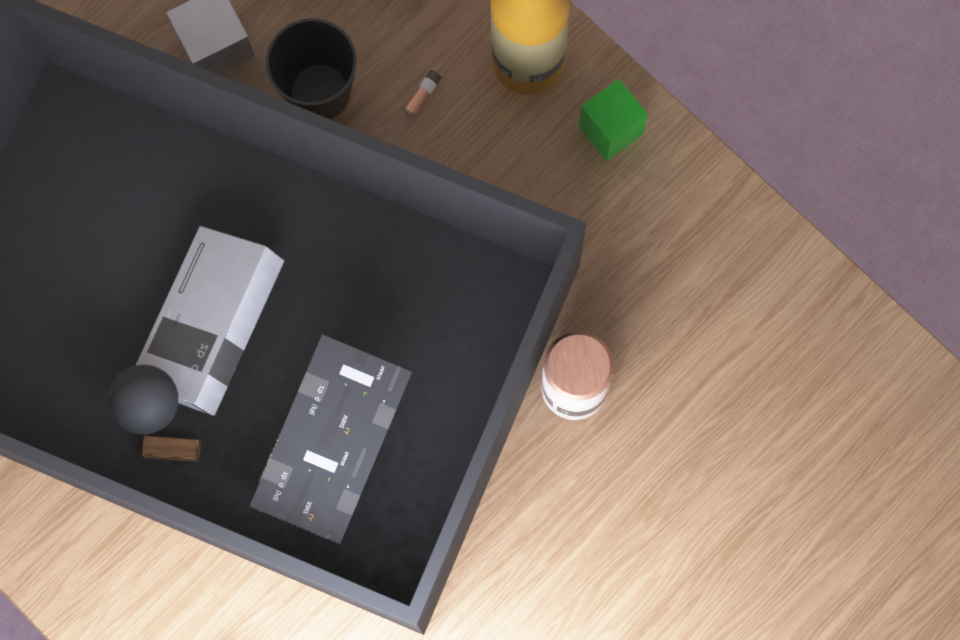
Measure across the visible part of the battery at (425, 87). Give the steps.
Real size ≈ 5.2 cm
Endpoints: (408, 114), (436, 73)
Apparent size = √((436 - 408)² + (114 - 73)²) = 50 px
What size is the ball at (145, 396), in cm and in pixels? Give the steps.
Real size ≈ 6.5 cm
Endpoints: (119, 423), (167, 375)
Apparent size = √((167 - 119)² + (423 - 375)²) = 68 px
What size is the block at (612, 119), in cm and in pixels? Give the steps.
Real size ≈ 6.4 cm
Endpoints: (589, 138), (636, 100)
Apparent size = √((636 - 589)² + (138 - 100)²) = 60 px
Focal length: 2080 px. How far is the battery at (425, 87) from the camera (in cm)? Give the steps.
Distance from the camera = focal length × real size / apparent size = 2080 × 5.2 / 50 = 216.3 cm
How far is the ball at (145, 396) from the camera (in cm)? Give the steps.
Distance from the camera = focal length × real size / apparent size = 2080 × 6.5 / 68 = 198.8 cm
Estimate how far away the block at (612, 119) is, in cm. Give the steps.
Distance from the camera = focal length × real size / apparent size = 2080 × 6.4 / 60 = 221.9 cm
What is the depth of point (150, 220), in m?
2.101
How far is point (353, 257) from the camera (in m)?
2.090
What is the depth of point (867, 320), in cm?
207.4
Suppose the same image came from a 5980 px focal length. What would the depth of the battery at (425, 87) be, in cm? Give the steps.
Distance from the camera = focal length × real size / apparent size = 5980 × 5.2 / 50 = 621.9 cm
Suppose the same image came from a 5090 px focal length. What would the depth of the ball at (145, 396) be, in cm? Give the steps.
Distance from the camera = focal length × real size / apparent size = 5090 × 6.5 / 68 = 486.5 cm
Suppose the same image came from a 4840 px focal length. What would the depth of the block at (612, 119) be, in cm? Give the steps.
Distance from the camera = focal length × real size / apparent size = 4840 × 6.4 / 60 = 516.3 cm
